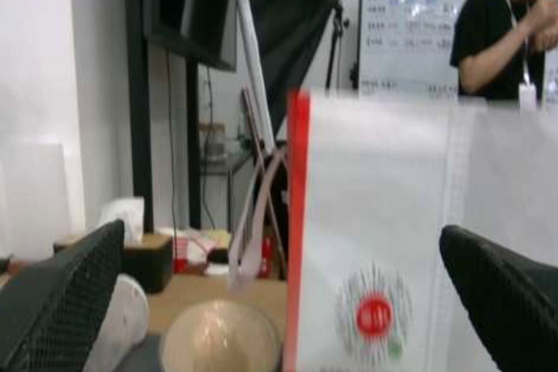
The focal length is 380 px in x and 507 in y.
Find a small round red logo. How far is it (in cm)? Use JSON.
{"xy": [374, 311], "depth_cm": 22.9}
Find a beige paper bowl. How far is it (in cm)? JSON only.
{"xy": [221, 348], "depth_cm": 55.4}
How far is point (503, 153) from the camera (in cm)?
20.1
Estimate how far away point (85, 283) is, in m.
0.096
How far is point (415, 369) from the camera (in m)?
0.232
